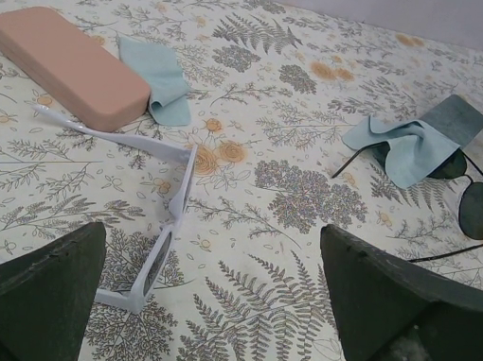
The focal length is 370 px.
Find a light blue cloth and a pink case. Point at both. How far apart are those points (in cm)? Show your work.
Light blue cloth: at (152, 60), depth ~ 43.3 cm
Pink case: at (76, 70), depth ~ 34.6 cm
Offset in the image plane ~ 6.8 cm
Depth offset = 43.3 - 34.6 = 8.7 cm
Straight-line distance = sqrt(offset in the image plane**2 + depth offset**2) = sqrt(6.8**2 + 8.7**2) = 11.0 cm
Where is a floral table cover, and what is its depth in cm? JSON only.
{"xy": [234, 332], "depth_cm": 27.8}
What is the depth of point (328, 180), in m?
0.408
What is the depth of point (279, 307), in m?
0.301
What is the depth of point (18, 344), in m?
0.084
